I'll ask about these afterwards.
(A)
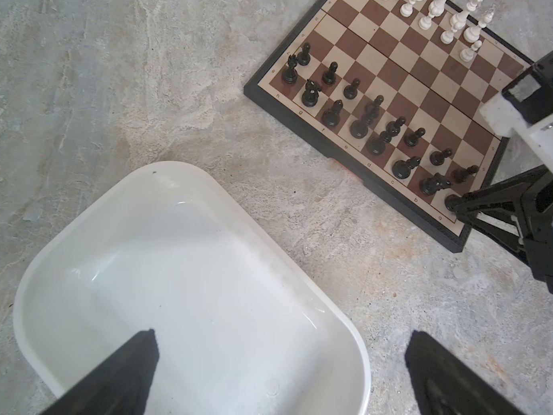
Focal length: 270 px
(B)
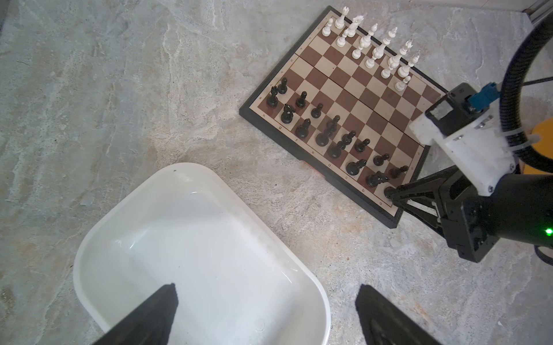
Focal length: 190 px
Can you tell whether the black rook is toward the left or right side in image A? Right.
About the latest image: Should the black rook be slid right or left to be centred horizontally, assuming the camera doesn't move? Left.
